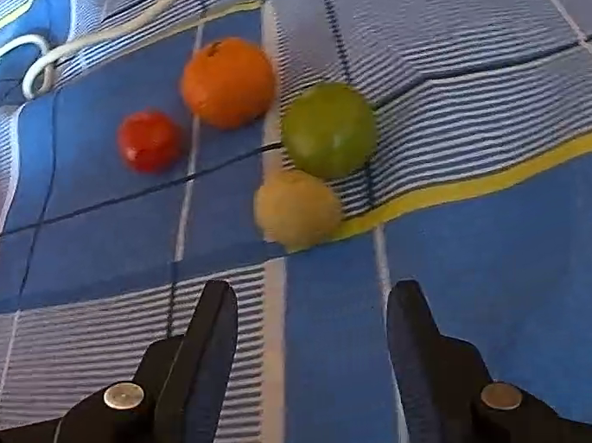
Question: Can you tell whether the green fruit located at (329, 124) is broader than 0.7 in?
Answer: yes

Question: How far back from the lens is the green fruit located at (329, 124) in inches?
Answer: 6.9 in

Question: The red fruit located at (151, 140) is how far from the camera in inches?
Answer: 8.8 in

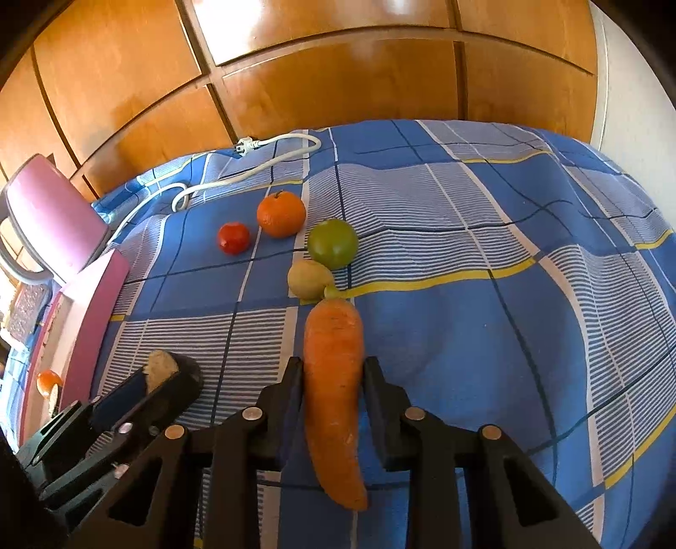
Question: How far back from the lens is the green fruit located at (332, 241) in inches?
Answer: 6.2 in

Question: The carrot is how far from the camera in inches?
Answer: 4.5 in

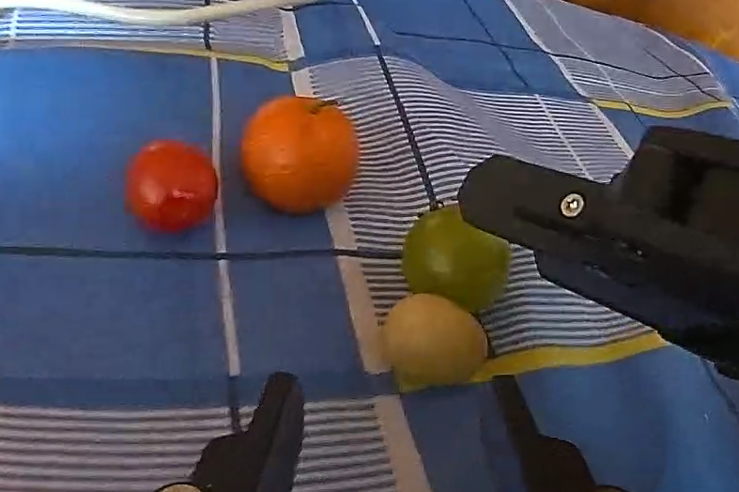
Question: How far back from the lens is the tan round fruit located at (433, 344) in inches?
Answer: 5.8 in

